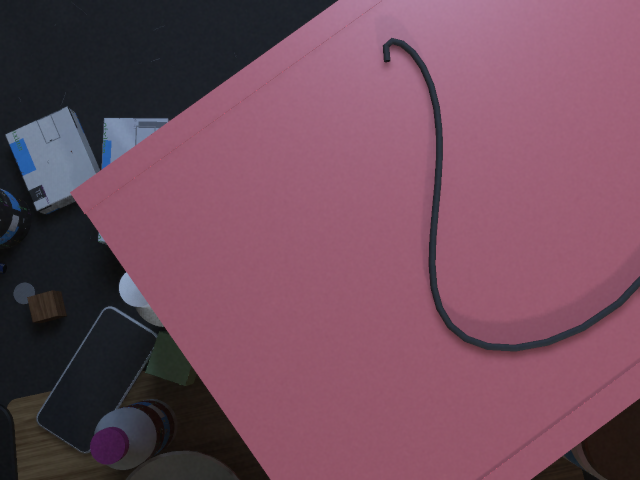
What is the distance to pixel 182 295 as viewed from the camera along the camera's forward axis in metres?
0.424

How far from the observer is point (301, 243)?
1.394ft

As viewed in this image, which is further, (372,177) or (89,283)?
(89,283)

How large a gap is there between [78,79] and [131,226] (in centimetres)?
51.0

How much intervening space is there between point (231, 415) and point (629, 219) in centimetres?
22.9

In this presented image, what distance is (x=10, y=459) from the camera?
830mm

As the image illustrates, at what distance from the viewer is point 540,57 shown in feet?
1.413

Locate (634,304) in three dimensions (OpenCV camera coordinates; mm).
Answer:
(161, 33, 415)

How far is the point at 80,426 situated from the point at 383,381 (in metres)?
0.515

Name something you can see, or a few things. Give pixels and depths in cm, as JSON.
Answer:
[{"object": "coin", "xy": [23, 292], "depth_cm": 85.8}, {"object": "box", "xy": [53, 158], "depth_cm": 84.5}]

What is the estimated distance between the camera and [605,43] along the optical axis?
1.411 ft

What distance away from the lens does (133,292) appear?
24.48 inches

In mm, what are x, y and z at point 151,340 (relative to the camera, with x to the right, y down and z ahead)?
(-174, 104, 839)

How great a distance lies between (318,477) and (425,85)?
0.211 m

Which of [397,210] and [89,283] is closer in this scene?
[397,210]

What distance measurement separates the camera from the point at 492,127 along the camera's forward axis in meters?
0.428

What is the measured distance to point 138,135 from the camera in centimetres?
79.5
